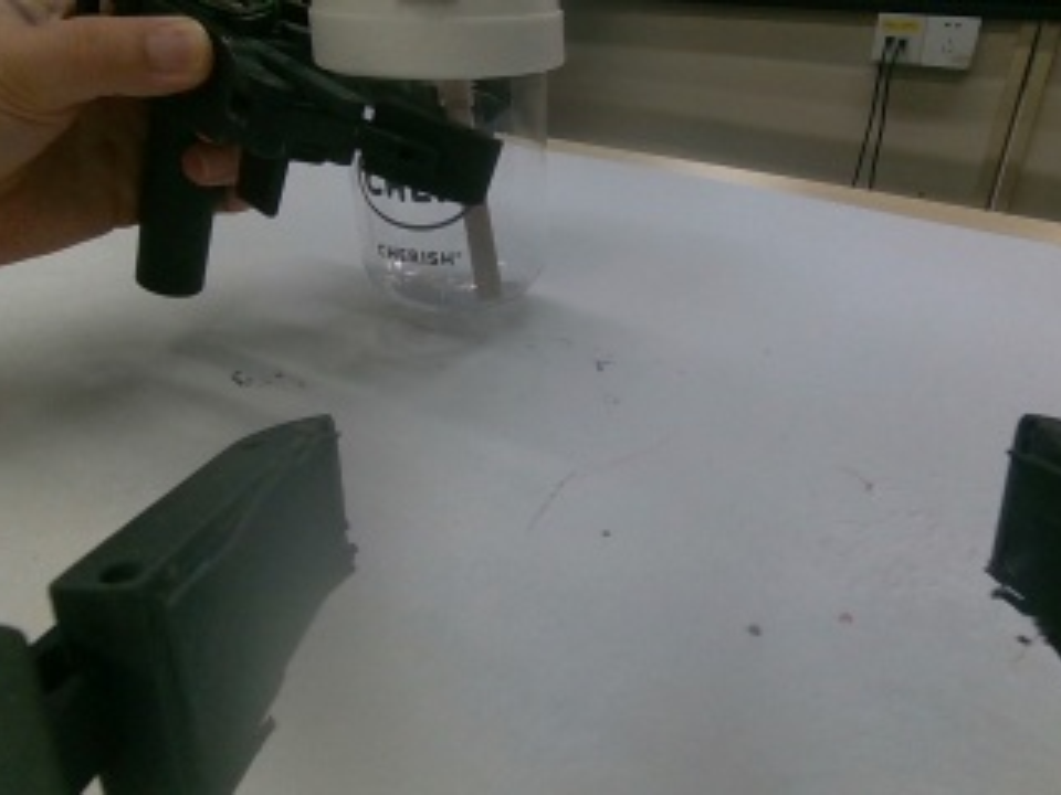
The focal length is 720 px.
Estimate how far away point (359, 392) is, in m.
0.252
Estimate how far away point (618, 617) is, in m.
0.170
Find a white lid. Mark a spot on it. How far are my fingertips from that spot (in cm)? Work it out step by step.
Where the fingertips would meet: pixel (662, 438), depth ≈ 11.2 cm
White lid: pixel (412, 41), depth ≈ 21.3 cm
Forward = object depth - fingertip depth = 21.3 - 11.2 = 10.1 cm
Right of the fingertips ≈ -6.6 cm
Down from the fingertips ≈ -11.2 cm
Total distance = sqrt(forward^2 + right^2 + down^2) = sqrt(10.1^2 + (-6.6)^2 + (-11.2)^2) = 16.5 cm
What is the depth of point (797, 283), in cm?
32.1
